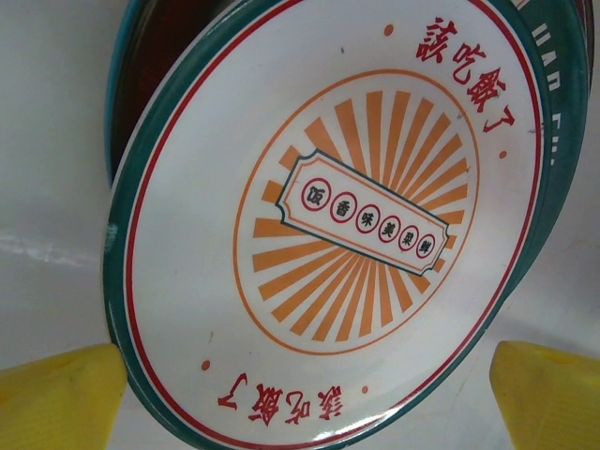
> Could you estimate how far the sunburst plate at x=347, y=216 is from the camera, in centimetres? Format: JSON
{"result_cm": 13.0}
> What's the range from the camera to the spot at x=104, y=335, in centimetres? Format: JSON
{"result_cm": 15.1}
> how far away is the spot at x=127, y=425 from the camera in this shot
In centimetres, please. Format: JSON
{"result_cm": 17.3}
